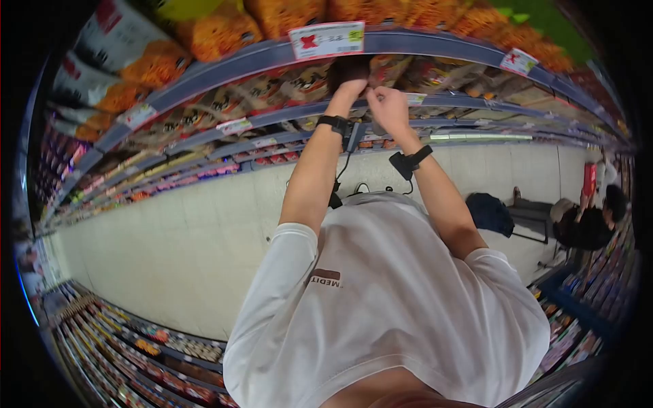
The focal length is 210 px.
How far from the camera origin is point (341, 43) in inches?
9.25

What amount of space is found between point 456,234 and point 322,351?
33.0 centimetres

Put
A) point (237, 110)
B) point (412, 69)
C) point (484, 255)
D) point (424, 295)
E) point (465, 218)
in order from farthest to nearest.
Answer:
1. point (237, 110)
2. point (412, 69)
3. point (465, 218)
4. point (484, 255)
5. point (424, 295)

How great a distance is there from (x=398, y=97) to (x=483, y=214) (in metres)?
1.326

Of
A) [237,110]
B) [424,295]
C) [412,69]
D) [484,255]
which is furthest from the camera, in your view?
[237,110]

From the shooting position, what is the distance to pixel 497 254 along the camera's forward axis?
267mm

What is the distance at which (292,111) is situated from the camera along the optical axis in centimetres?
55.5

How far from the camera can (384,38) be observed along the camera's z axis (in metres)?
0.229

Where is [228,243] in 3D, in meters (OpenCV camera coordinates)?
(-0.882, 0.352, 1.629)

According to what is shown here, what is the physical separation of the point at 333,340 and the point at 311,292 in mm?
71

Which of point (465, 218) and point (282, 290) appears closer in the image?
point (282, 290)

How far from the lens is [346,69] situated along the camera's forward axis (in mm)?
402

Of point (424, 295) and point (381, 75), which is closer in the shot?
point (424, 295)

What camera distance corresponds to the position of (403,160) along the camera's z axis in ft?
1.521

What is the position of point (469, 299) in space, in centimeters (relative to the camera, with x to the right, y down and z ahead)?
(16.8, 11.8, 19.1)

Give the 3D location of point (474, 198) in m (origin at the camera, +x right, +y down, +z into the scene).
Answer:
(1.129, -0.029, 1.351)

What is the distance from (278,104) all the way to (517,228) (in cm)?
153.1

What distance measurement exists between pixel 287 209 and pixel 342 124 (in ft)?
0.650

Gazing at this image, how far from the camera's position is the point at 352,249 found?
333 millimetres

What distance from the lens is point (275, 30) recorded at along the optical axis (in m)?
0.196

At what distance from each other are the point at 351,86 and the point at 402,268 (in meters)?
0.366

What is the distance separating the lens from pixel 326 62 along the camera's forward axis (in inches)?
13.05

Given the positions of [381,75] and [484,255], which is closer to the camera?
[484,255]
